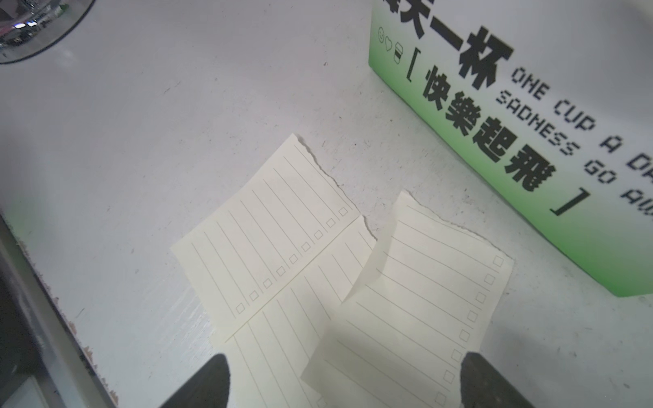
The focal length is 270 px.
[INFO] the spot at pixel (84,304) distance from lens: 17.4cm.
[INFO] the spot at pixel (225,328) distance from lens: 15.4cm.
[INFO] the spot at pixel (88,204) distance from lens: 20.3cm.
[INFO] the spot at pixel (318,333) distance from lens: 14.5cm.
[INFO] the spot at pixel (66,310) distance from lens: 17.5cm.
